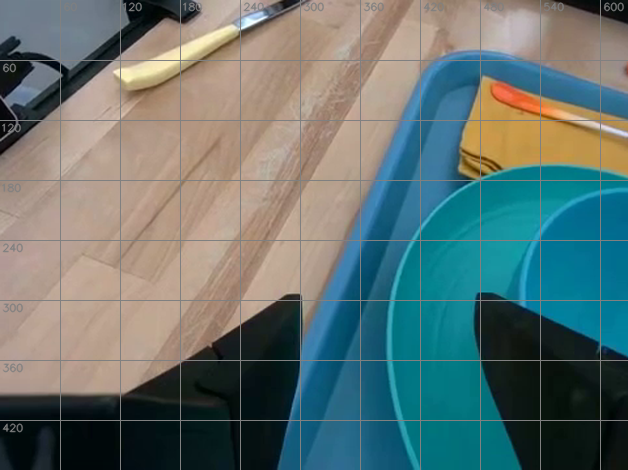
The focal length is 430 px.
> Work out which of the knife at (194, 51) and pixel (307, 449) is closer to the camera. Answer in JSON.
{"answer": "pixel (307, 449)"}
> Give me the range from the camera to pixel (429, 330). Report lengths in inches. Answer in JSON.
{"answer_in": 8.5}
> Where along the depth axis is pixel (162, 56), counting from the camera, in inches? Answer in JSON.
{"answer_in": 12.8}
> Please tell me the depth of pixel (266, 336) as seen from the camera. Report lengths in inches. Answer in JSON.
{"answer_in": 3.2}
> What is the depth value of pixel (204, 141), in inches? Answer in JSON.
{"answer_in": 11.7}
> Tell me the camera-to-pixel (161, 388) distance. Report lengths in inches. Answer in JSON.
{"answer_in": 2.4}
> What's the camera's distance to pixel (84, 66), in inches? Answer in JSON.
{"answer_in": 13.0}
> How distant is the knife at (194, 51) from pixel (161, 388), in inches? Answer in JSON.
{"answer_in": 12.8}
